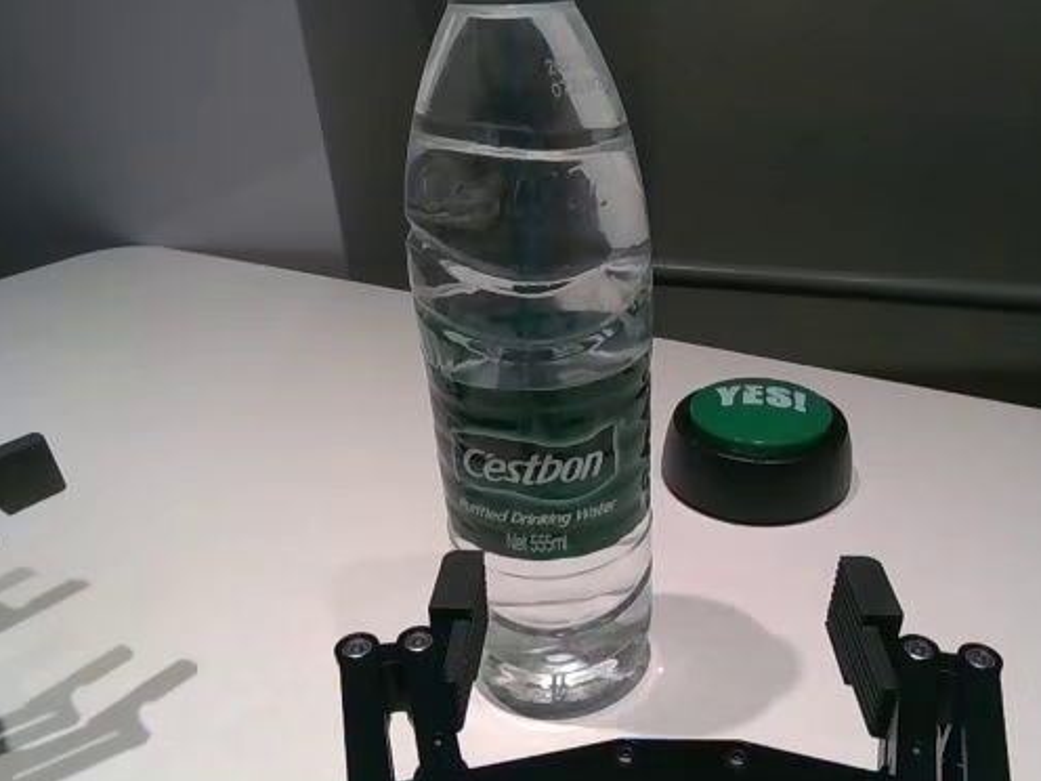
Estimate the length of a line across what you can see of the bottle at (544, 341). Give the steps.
Actual size ≈ 6.0 cm
Edge pixels: (420, 341), (651, 341)
Apparent size = 651 - 420 = 231 px
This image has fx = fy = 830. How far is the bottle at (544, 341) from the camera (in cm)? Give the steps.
Depth = focal length * actual size / apparent size = 830 * 6.0 / 231 = 21.6 cm
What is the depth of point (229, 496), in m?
0.39
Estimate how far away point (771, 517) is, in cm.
35.7
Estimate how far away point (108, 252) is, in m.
0.75
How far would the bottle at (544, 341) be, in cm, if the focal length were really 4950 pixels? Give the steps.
Depth = focal length * actual size / apparent size = 4950 * 6.0 / 231 = 128.6 cm
